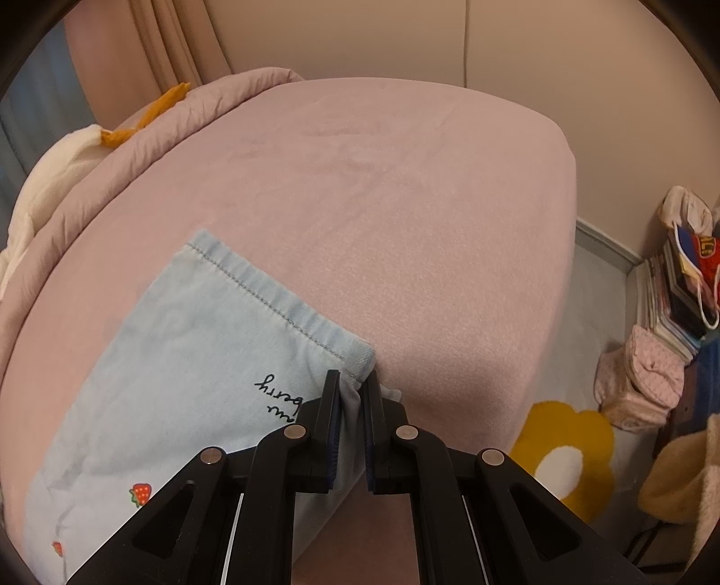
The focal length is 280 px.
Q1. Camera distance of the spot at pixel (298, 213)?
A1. Around 181 millimetres.

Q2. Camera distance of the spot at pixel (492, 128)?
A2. Around 228 millimetres.

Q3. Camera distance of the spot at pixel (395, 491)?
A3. Around 65 millimetres.

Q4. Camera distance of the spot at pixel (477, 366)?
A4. Around 114 millimetres.

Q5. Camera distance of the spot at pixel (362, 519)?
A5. Around 91 millimetres.

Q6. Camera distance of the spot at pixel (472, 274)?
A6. Around 138 millimetres.

